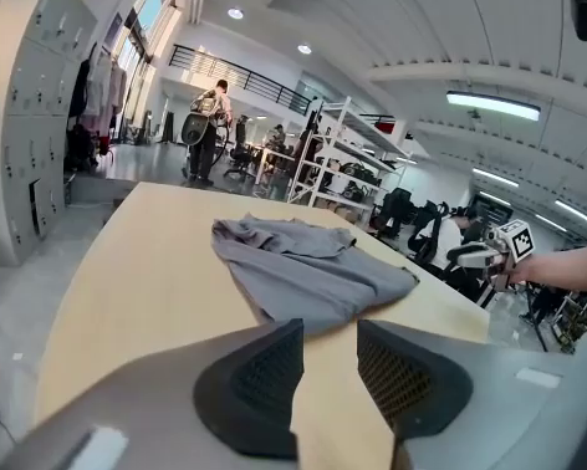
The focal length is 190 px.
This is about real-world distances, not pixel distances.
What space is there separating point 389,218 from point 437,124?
255.4 centimetres

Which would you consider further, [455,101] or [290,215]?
[455,101]

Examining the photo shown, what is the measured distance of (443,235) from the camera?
5.221ft

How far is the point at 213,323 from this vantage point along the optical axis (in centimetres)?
24.6

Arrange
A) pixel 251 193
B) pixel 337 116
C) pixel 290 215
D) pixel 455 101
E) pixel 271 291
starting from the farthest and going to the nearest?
1. pixel 251 193
2. pixel 337 116
3. pixel 455 101
4. pixel 290 215
5. pixel 271 291

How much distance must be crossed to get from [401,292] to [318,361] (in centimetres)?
29.4

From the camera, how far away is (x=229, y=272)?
359 mm

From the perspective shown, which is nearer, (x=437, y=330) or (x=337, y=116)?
(x=437, y=330)

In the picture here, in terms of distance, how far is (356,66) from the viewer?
7.338 ft

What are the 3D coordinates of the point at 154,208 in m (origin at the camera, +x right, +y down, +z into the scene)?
(-0.411, -0.075, 0.506)

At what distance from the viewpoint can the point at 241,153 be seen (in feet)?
11.40

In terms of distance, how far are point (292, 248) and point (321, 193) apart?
7.298 feet

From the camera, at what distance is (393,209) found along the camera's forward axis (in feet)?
9.04

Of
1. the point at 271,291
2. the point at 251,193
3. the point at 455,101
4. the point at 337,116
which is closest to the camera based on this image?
the point at 271,291

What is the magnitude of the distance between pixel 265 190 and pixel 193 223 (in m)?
3.19

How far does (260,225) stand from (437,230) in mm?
1965

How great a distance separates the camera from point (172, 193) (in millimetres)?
653

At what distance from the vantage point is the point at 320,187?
2.67m

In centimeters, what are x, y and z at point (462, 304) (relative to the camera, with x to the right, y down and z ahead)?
(55.9, 24.5, 46.0)

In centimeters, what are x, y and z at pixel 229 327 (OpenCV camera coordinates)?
(-9.2, 12.9, 24.9)

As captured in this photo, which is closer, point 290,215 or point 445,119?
point 290,215

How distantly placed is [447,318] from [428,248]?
1.77 meters

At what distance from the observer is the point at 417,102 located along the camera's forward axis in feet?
8.42
